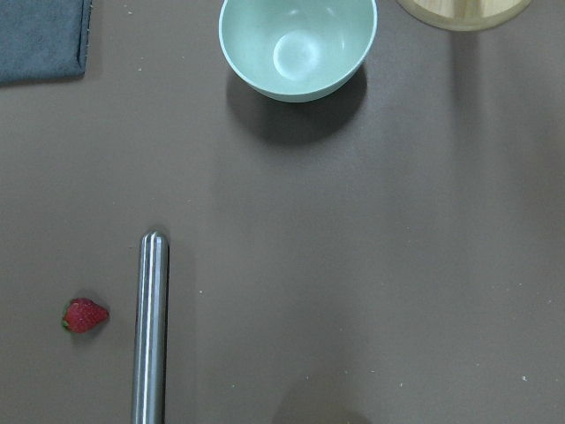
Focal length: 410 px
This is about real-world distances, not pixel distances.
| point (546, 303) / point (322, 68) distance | 11.1in. |
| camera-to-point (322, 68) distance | 15.2in. |
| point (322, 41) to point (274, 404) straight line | 13.0in. |
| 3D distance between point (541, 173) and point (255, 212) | 9.9in. |
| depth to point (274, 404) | 13.6in. |
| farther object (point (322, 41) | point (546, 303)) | Point (322, 41). |
